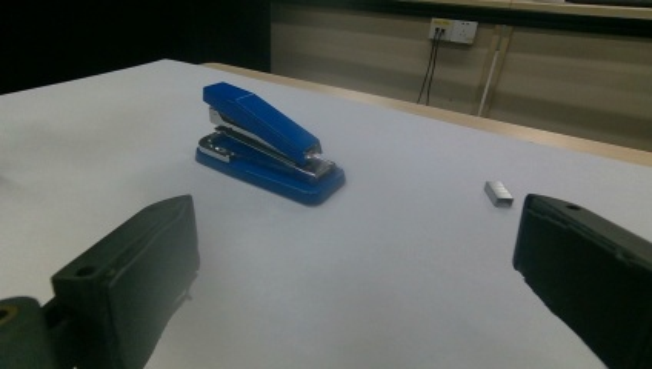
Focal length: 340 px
Operator: Does the stapler located at (262,149) surpass 3 centimetres in width? Answer yes or no.
Robot: yes
